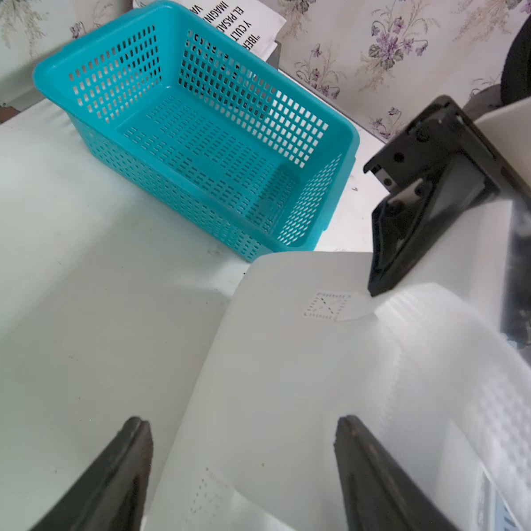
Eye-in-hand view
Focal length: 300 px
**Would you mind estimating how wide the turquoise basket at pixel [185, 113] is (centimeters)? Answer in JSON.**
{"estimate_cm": 25.1}

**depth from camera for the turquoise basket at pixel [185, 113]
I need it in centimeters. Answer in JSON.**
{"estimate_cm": 49.9}

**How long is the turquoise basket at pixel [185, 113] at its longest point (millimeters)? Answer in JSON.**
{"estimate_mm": 357}

